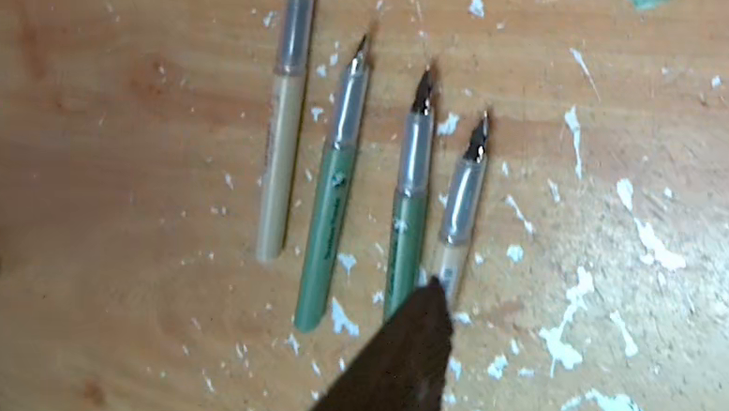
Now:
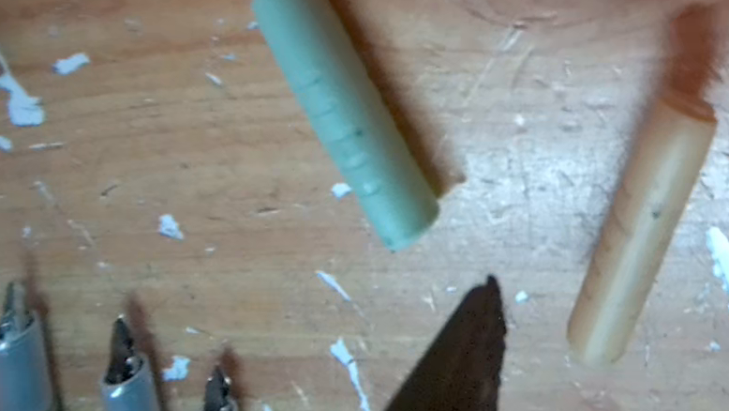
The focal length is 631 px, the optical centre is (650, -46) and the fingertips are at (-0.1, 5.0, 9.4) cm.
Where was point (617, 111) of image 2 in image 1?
out of view
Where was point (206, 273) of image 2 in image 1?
[491, 45]
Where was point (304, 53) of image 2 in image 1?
out of view
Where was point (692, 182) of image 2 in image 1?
out of view
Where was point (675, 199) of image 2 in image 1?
out of view
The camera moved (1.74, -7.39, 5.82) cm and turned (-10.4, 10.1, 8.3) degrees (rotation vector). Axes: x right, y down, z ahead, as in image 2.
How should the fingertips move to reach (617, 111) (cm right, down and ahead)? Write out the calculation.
Same point in image 1: out of view, so can't triangulate
Estimated depth ≈ 12.9 cm
Right of the camera ≈ -0.7 cm
Down from the camera ≈ 3.0 cm
Offset = (right, down, depth) - fingertips = (-0.7, 3.0, 12.9) - (-0.1, 5.0, 9.4) = (-0.6, -2.0, 3.5) cm
Between the fingers? no
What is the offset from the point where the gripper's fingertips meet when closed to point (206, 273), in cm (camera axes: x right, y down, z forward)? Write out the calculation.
Same point in image 1: (491, 45)
Lens distortion: small
With the camera's turn undone = (491, 45) rotated by (10.4, -10.1, -8.3) degrees = (377, -37)
Parallax in y = -37 - 273 = -310 px
Pixels from centre = -37 - (-46) = 9 px
Depth = (focal length · move down - pixels from centre · move ahead) / parallax = (631 · (-7.39) - 9 · 5.82) / (-310) = (-4663.09 - 52.38) / (-310) = -4715.47 / (-310) = 15.2 cm
Right of the camera ≈ -10.7 cm
Down from the camera ≈ 7.2 cm
Offset = (right, down, depth) - fingertips = (-10.7, 7.2, 15.2) - (-0.1, 5.0, 9.4) = (-10.6, 2.2, 5.8) cm
Between the fingers? no
